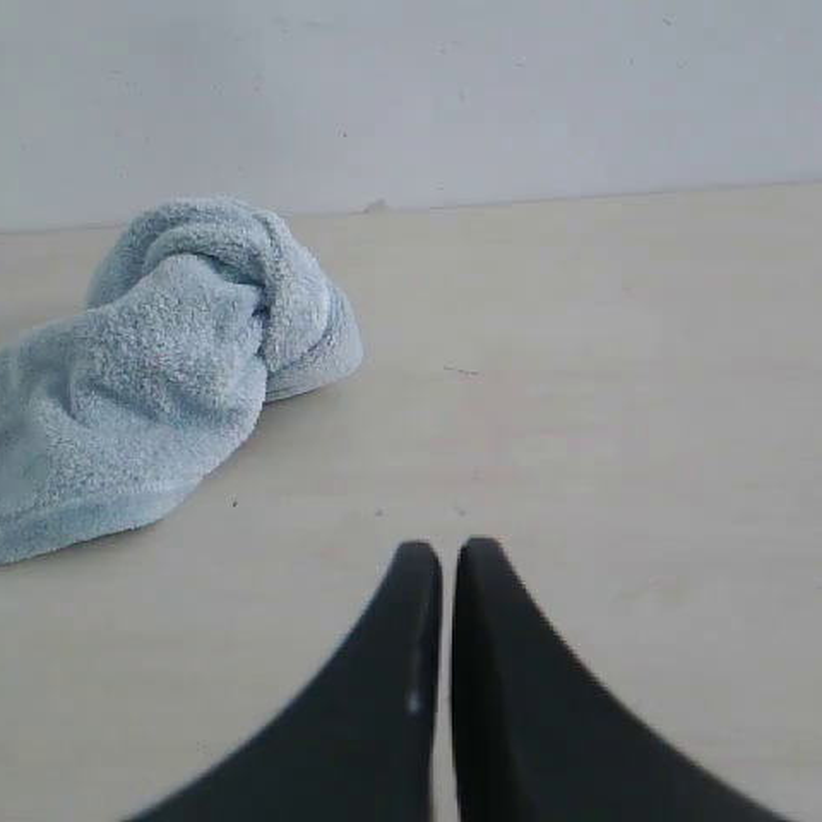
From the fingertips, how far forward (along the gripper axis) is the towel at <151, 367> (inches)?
Roughly 9.9 in.
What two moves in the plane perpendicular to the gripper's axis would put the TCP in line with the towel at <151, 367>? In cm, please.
You'd move 13.0 cm to the left and 5.4 cm down.
